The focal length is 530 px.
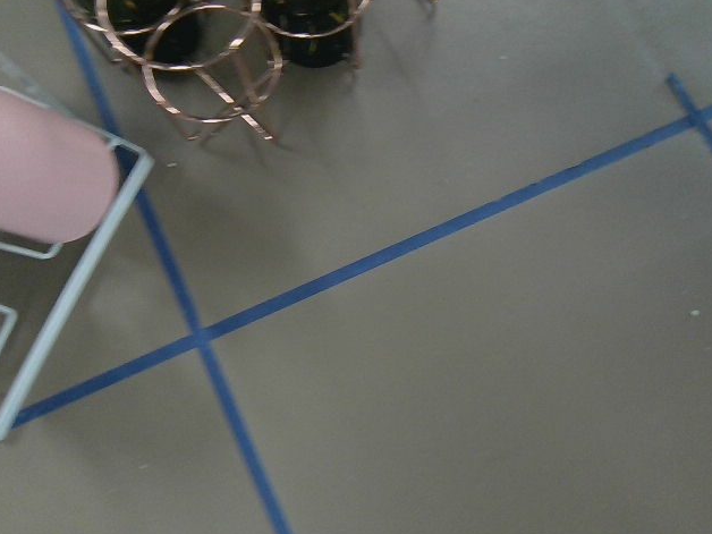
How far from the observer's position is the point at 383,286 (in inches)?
14.55

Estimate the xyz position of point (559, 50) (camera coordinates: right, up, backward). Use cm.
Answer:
(15.7, 16.8, -40.8)

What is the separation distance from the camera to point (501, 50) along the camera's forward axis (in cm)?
40.9

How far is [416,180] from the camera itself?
1.268 feet

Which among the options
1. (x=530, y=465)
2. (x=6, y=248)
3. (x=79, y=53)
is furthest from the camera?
(x=79, y=53)

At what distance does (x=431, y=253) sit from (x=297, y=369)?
0.123 metres

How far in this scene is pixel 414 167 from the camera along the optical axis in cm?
38.9

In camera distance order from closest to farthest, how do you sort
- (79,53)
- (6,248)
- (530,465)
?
(530,465) < (6,248) < (79,53)

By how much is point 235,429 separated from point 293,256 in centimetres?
12.3

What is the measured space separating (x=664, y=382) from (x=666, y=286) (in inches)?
2.61

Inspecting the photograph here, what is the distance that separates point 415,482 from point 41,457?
24.8 cm

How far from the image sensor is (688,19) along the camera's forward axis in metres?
0.414

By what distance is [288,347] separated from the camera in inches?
14.23

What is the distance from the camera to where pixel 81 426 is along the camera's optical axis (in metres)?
0.352

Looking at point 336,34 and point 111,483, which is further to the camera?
point 336,34

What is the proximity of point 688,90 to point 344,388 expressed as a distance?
342mm

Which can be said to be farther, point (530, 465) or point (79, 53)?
point (79, 53)

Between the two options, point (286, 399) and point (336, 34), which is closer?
point (286, 399)

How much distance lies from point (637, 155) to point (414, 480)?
28.2 cm

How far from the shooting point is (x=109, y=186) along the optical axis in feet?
1.024

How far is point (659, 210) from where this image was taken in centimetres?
37.9

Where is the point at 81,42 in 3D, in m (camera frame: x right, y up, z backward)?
(-0.217, 0.177, -0.416)

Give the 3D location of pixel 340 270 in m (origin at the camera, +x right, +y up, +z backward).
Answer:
(-0.011, -0.002, -0.372)
